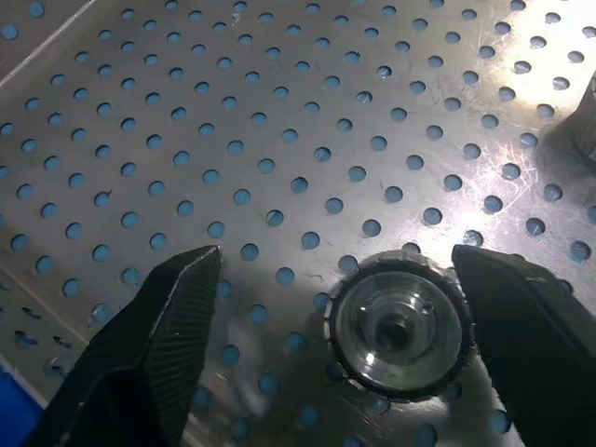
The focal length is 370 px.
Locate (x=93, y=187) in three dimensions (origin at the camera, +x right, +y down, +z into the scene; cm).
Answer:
(-7.3, -1.4, 12.9)

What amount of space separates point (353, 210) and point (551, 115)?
81mm

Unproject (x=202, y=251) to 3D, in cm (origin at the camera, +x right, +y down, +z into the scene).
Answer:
(-2.5, 0.7, 9.4)

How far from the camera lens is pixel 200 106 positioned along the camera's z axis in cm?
13.6

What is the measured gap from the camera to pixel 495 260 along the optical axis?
8.2cm

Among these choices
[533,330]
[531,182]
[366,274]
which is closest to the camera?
[533,330]

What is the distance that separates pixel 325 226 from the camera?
0.12 meters

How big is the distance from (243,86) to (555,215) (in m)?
0.12

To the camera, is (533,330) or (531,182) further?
(531,182)

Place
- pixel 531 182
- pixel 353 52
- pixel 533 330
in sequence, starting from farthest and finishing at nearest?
pixel 353 52 → pixel 531 182 → pixel 533 330

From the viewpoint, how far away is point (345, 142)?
12.8 cm

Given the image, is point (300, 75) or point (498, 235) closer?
point (498, 235)

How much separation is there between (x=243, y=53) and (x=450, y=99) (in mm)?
81

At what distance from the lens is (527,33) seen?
0.465 feet

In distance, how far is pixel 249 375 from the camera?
4.15 inches

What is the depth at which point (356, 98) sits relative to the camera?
0.13 m

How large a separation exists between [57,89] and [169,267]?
0.367 ft

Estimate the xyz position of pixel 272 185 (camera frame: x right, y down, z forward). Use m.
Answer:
(-0.009, -0.014, 0.124)

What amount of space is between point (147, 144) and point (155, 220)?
3.0 cm

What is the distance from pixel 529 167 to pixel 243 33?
0.390 ft

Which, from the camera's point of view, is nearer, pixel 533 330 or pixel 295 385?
pixel 533 330

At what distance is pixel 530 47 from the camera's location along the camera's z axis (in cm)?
14.0

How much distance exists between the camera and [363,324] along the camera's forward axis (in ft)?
0.32
